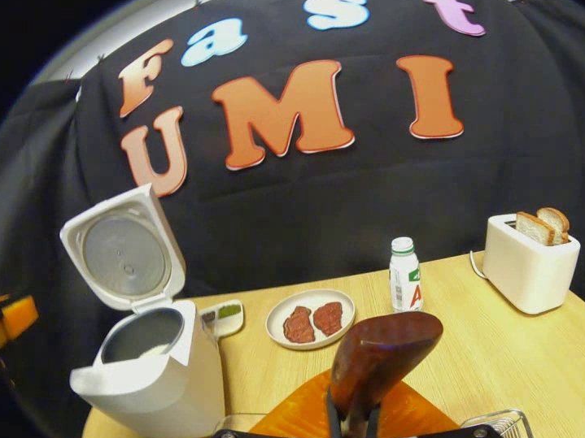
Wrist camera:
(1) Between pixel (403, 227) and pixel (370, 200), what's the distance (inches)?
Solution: 5.1 inches
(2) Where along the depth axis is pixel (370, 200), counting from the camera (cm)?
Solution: 67.3 centimetres
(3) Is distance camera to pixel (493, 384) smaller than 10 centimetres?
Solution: No
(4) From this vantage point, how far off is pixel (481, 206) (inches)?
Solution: 23.8 inches
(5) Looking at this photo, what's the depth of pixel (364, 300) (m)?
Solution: 0.566 metres
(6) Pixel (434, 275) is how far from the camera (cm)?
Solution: 57.8 centimetres
